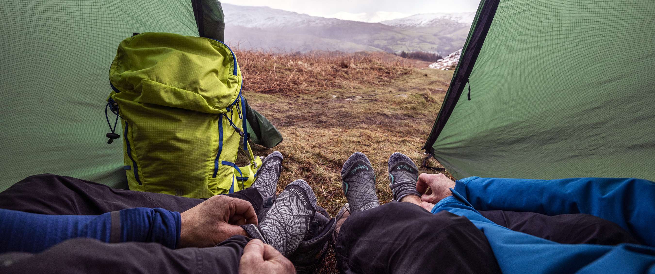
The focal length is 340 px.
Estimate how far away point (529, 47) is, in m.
1.036
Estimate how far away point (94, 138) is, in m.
1.081
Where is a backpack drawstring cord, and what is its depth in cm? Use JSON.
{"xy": [116, 122], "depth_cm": 91.7}
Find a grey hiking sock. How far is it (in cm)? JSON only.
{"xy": [289, 218], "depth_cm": 89.4}
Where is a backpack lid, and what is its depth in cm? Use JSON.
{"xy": [176, 72], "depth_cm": 94.5}
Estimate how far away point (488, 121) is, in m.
1.210
